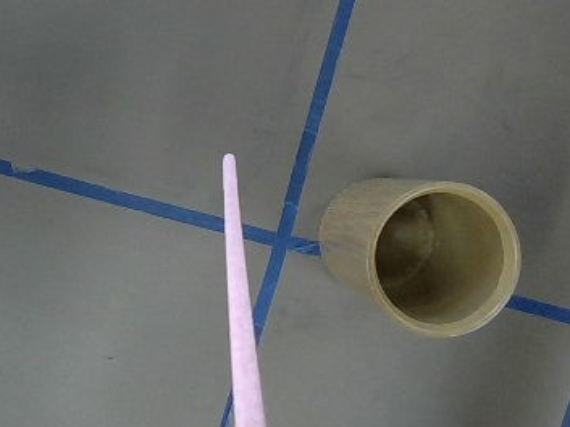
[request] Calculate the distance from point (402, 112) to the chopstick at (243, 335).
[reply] 0.348 meters
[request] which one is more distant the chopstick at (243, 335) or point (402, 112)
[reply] point (402, 112)
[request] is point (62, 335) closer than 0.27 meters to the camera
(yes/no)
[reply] no
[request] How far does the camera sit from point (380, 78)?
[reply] 0.521 meters
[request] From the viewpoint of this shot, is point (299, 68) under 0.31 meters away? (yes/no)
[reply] no
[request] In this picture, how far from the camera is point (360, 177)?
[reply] 0.524 meters
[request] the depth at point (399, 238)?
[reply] 0.519 meters
